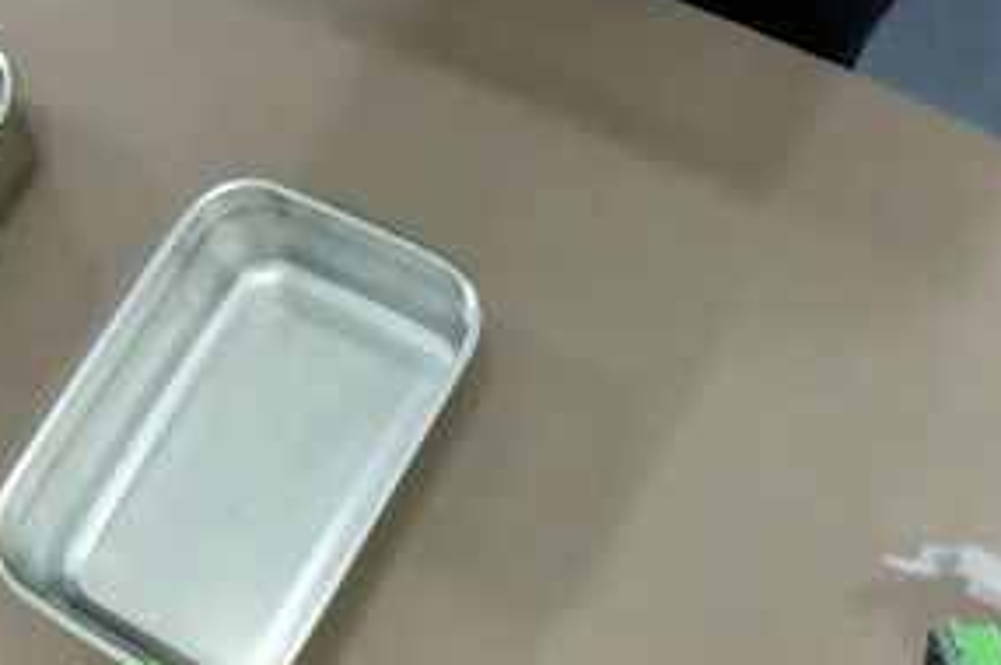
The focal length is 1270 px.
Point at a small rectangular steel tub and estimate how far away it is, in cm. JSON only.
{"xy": [197, 495], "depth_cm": 49.5}
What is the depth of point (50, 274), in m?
0.532
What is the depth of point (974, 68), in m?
1.629
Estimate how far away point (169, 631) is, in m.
0.474
